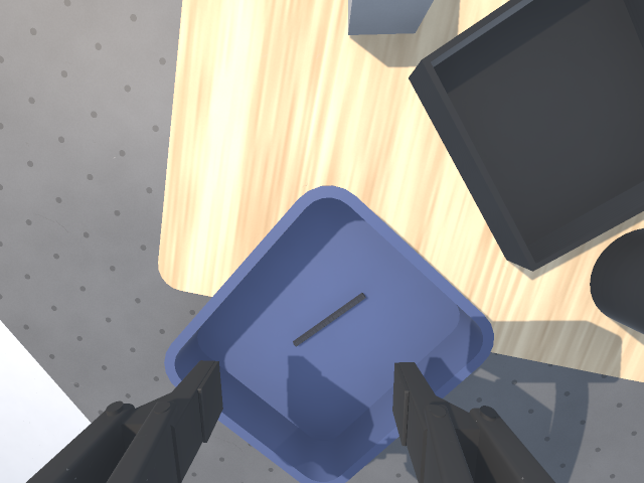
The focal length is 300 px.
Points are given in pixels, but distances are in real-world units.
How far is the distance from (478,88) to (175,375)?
0.205 m

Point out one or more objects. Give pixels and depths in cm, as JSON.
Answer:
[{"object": "tray", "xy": [344, 363], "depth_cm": 17.2}]

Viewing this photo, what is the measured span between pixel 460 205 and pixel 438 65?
0.226ft

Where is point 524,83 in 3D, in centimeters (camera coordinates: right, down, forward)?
(9.7, -7.6, 14.1)

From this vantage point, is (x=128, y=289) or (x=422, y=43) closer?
(x=422, y=43)

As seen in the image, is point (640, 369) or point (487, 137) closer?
point (487, 137)

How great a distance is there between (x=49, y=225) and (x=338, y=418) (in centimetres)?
19.9

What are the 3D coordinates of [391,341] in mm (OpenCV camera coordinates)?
(40, 57, 168)

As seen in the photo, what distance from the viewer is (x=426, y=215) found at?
0.516 ft

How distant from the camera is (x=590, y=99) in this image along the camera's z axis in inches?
5.57

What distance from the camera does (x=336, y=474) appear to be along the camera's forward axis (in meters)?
0.159

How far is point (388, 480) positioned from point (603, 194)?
208mm

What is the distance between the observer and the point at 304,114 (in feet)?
0.489

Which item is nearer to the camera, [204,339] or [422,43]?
[422,43]

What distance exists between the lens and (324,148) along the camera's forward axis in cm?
15.2

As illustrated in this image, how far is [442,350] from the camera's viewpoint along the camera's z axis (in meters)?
0.162

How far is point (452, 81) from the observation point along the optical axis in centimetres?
14.2

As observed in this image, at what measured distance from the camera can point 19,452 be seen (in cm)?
100.8
